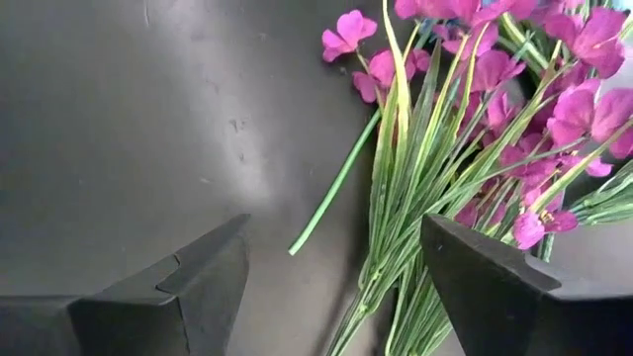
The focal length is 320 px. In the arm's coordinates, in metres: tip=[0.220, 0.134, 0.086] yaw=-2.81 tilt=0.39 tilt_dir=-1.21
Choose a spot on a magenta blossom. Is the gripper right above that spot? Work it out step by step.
Magenta blossom: at (357, 28)
Going straight down, the gripper lands at: (333, 207)
Offset right in the picture ≈ 0.013 m
Offset up in the picture ≈ 0.109 m
Picture right, in the arm's axes = (cos(yaw), sin(yaw)) = (cos(-2.81), sin(-2.81)) = (-0.946, -0.326)
Picture up, in the arm's axes = (-sin(yaw), cos(yaw)) = (0.326, -0.946)
Move = offset right · picture right + offset up · picture up = 0.013 · (-0.946, -0.326) + 0.109 · (0.326, -0.946) = (0.023, -0.107) m
Target = tip + move = (0.220, 0.134) + (0.023, -0.107) = (0.243, 0.027) m
Distance to move = √(0.023² + (-0.107)²) = 0.109 m
Lined up (within 0.02 m)? 0.109 ≥ 0.02, so no
